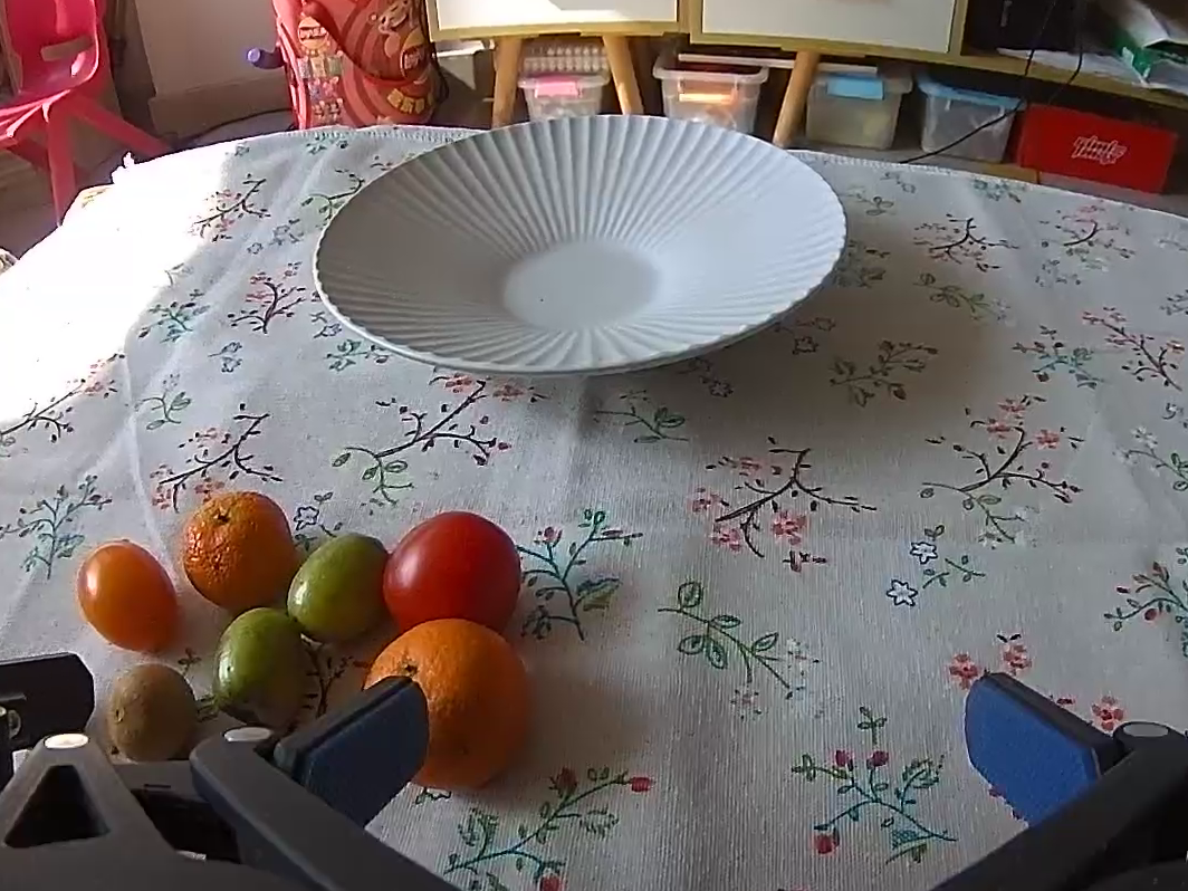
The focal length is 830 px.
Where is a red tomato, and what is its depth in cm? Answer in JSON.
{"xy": [451, 564], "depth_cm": 20.2}
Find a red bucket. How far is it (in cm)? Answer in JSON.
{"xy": [352, 19], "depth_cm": 102.4}
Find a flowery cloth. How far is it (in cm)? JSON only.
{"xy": [1071, 442], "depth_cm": 28.6}
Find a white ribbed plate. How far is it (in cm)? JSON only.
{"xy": [568, 246], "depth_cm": 35.2}
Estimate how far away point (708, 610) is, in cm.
22.8
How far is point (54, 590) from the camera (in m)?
0.220
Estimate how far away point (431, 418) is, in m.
0.279
